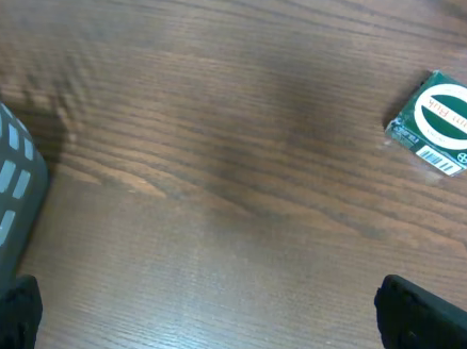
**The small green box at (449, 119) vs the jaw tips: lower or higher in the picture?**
higher

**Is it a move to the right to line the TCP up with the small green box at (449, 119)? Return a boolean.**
true

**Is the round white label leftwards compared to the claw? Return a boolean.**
false

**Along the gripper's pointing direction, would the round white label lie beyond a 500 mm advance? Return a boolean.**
false

